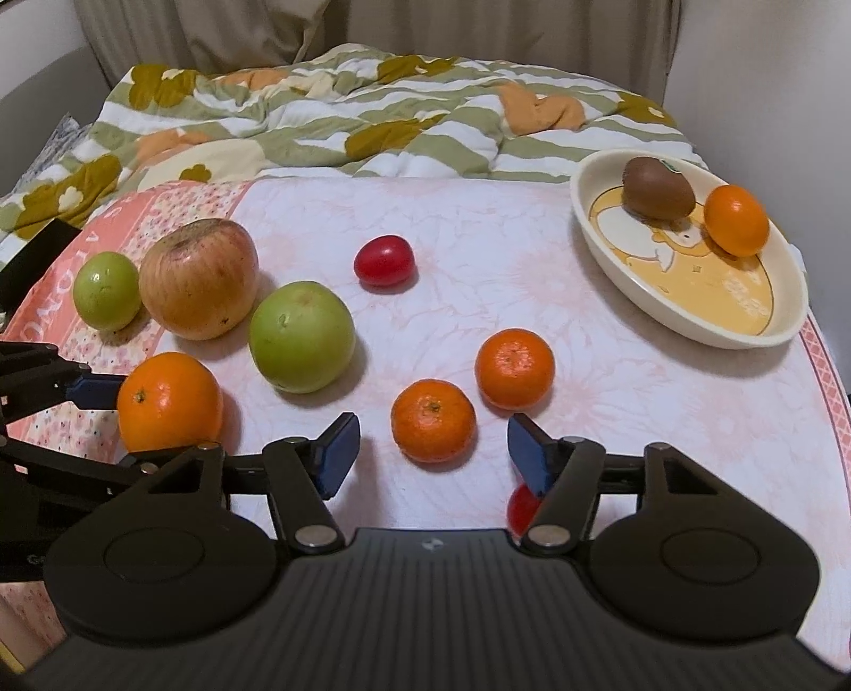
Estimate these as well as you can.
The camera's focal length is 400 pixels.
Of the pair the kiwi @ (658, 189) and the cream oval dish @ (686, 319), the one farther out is the kiwi.
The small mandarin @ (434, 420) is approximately 0.035m in width.
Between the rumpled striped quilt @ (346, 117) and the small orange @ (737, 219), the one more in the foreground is the small orange.
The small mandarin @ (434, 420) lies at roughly 0.156m from the camera.
